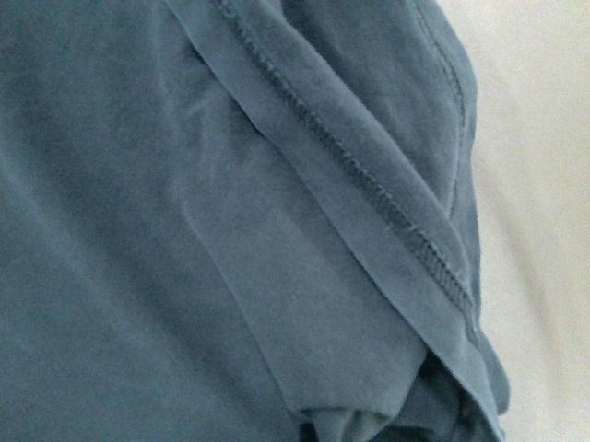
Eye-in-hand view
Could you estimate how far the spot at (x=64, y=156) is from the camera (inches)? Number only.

7.0

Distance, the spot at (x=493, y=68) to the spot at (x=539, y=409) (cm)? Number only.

14.0

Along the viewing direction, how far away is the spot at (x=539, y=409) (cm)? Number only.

17.6

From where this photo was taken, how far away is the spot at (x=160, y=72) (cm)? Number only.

17.5

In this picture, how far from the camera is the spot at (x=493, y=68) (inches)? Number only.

6.6

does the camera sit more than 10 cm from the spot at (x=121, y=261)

yes

